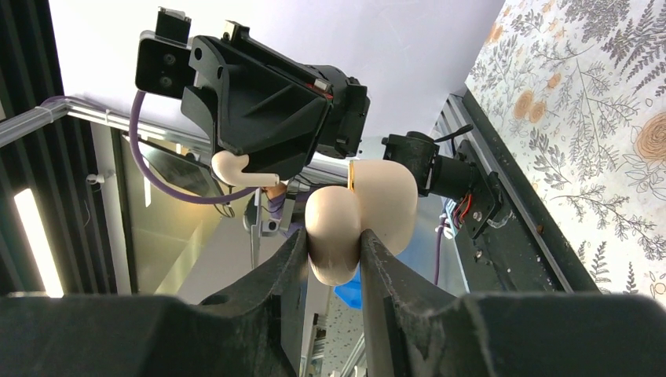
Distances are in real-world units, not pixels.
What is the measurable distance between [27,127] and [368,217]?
0.972 metres

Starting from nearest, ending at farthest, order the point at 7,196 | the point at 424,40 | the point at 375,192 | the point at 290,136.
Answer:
the point at 375,192
the point at 290,136
the point at 424,40
the point at 7,196

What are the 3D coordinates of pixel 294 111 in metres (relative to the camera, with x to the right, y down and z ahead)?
(-0.026, -0.051, 0.212)

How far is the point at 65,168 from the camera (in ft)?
8.108

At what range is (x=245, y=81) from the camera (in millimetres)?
217

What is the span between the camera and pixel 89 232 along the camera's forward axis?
2974 millimetres

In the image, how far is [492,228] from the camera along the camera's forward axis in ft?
1.480

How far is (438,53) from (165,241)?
3531mm

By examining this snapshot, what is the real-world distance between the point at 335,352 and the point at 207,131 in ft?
7.287

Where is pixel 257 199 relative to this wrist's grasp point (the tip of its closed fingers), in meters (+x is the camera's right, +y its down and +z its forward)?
(-0.188, 0.000, 0.664)

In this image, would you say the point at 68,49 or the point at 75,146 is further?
the point at 75,146

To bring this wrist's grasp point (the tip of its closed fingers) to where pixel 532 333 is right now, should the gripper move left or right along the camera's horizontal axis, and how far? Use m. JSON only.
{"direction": "right", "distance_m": 0.019}

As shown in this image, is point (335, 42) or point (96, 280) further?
point (96, 280)

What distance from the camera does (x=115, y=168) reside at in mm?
2807

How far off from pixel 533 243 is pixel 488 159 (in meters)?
0.183

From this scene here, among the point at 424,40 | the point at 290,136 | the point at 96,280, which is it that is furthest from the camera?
the point at 96,280

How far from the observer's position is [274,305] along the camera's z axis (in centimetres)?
6.9

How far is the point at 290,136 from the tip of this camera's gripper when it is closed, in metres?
0.069

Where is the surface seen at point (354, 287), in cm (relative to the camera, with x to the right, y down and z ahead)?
(4.8, 25.2, 89.8)

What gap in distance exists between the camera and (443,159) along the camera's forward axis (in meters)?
0.520

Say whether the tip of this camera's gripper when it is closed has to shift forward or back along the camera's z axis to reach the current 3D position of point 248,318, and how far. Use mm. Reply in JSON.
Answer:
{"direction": "back", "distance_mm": 102}

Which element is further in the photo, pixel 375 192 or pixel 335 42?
pixel 335 42

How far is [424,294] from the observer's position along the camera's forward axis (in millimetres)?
75

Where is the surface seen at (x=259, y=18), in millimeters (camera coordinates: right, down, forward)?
(-162, -366, 711)

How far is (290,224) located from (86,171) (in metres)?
2.523

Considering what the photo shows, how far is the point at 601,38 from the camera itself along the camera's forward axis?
0.349 m

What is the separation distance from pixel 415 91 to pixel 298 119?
0.639 m
